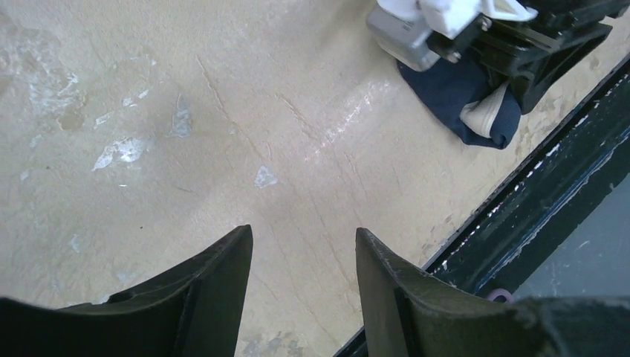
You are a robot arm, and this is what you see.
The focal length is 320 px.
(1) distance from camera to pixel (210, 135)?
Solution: 22.4 centimetres
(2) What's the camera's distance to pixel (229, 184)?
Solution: 23.8 centimetres
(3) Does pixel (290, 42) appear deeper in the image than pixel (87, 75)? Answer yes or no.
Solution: yes
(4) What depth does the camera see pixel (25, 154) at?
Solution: 19.2 centimetres
